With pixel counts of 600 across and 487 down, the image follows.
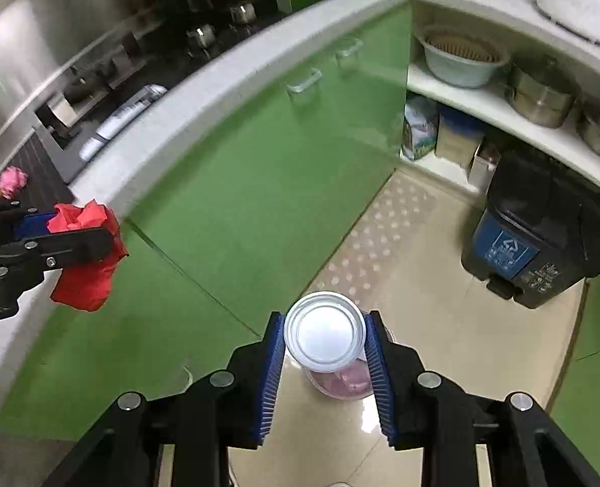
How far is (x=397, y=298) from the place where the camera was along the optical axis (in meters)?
0.96

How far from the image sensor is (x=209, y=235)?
1.572 ft

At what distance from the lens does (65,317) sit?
0.30 meters

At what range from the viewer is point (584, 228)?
56.7 cm

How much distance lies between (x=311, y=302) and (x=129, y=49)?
2.113 ft

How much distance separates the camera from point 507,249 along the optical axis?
2.374 feet

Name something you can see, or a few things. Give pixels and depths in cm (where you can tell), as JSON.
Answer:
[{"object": "desk", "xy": [200, 105], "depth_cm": 33.8}, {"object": "crumpled pink scrap", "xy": [13, 180]}, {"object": "small clear plastic cup", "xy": [326, 339]}, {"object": "dark striped mat", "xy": [43, 170]}]

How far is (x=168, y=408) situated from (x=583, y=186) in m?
1.06

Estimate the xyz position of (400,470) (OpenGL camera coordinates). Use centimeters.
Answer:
(27.8, -65.8, -69.4)

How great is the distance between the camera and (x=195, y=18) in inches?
21.29

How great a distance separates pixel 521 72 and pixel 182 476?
3.446 feet

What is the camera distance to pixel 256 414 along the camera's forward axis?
0.227 feet

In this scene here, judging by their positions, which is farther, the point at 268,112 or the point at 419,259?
the point at 419,259

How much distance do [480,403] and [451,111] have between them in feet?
3.64

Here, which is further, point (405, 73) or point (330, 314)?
point (405, 73)

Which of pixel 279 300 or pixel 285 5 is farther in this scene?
pixel 279 300

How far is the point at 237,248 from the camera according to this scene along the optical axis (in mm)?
561

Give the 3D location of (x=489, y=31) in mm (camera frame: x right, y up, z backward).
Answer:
(635, 739, -742)
